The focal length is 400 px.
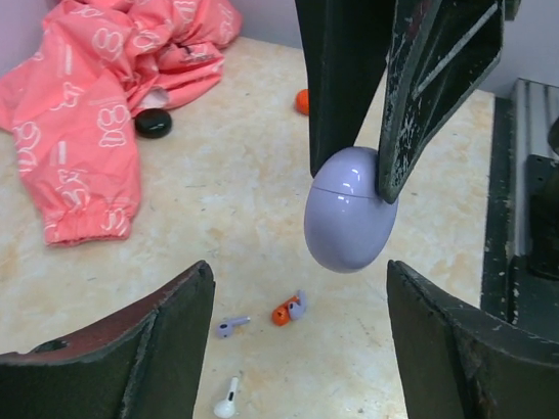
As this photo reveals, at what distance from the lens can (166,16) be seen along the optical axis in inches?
22.49

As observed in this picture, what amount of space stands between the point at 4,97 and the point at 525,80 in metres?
0.783

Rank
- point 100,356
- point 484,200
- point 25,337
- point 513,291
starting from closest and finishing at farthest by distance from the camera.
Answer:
point 100,356 → point 25,337 → point 513,291 → point 484,200

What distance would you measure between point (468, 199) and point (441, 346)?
1.411ft

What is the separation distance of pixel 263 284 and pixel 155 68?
0.368m

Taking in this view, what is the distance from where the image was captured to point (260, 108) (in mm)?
585

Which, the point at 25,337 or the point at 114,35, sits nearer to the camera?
the point at 25,337

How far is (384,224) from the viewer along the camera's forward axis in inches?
5.61

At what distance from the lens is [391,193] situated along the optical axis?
0.445 ft

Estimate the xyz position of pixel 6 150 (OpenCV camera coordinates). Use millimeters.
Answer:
(-340, -73, 513)

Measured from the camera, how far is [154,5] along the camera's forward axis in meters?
0.576

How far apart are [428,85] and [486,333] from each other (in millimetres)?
87

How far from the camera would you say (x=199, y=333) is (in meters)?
0.127

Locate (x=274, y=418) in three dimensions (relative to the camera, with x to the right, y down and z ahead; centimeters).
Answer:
(-0.4, 16.4, 30.8)

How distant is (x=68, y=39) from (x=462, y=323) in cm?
60.3

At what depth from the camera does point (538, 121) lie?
57.5 centimetres

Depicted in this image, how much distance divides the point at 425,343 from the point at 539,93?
2.254 ft

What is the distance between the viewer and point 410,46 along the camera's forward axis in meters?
0.118

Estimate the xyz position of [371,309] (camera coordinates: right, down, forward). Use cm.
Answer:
(8.7, 9.5, 37.2)

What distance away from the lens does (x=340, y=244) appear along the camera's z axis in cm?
13.6

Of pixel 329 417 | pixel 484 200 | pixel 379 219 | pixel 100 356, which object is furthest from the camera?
pixel 484 200

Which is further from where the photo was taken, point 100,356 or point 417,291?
point 417,291
